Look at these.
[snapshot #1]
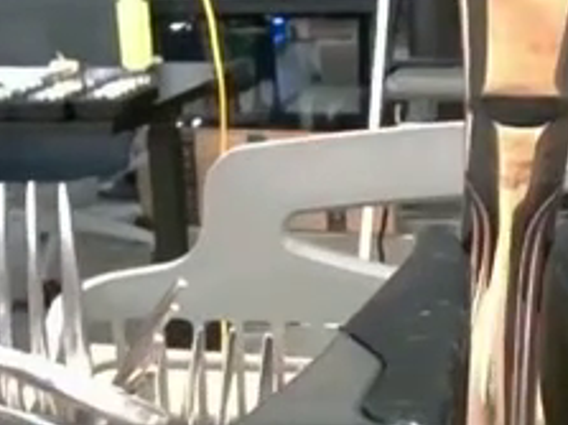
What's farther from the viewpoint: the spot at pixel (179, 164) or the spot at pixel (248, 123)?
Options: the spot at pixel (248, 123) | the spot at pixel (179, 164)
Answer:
the spot at pixel (248, 123)
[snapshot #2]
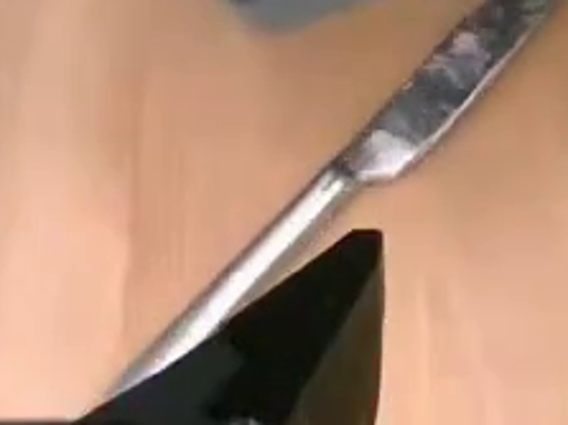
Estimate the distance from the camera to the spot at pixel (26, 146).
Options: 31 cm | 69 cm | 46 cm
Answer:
31 cm
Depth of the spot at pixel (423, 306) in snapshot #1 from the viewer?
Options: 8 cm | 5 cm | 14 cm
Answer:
8 cm
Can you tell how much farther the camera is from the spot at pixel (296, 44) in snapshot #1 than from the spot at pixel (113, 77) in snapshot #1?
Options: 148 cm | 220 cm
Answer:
148 cm
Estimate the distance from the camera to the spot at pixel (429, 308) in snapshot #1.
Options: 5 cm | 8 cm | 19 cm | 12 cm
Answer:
8 cm
